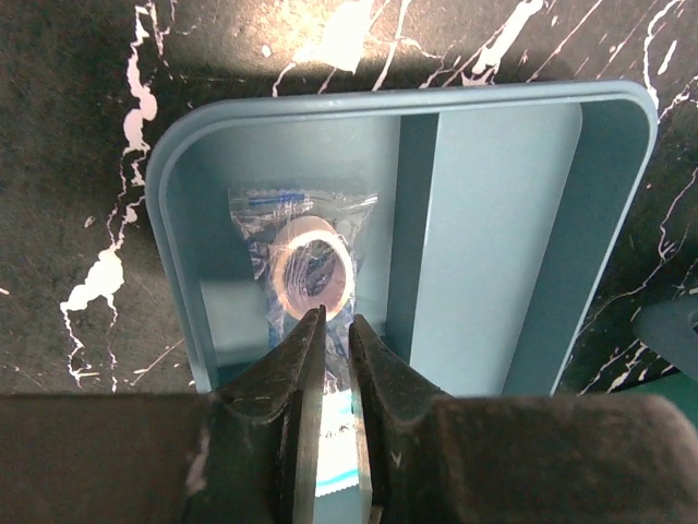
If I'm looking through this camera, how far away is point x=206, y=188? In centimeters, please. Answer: 13.1 centimeters.
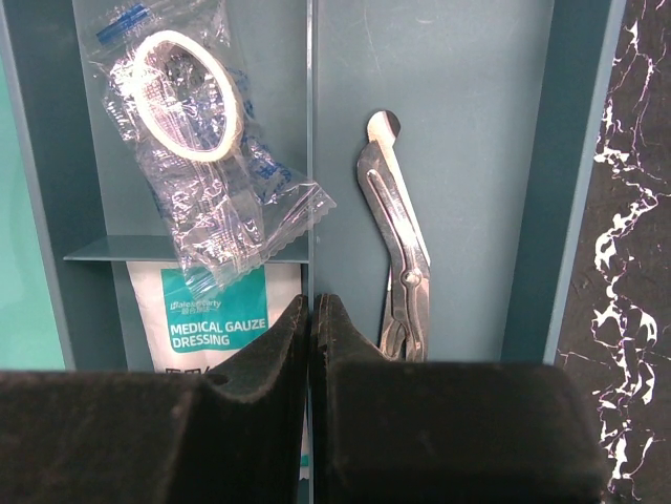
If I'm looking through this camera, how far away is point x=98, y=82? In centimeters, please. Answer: 12.1 centimeters.
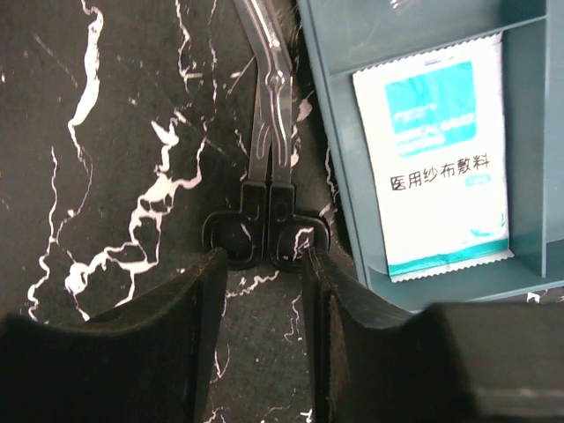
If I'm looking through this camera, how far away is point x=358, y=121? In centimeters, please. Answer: 14.5 centimeters.
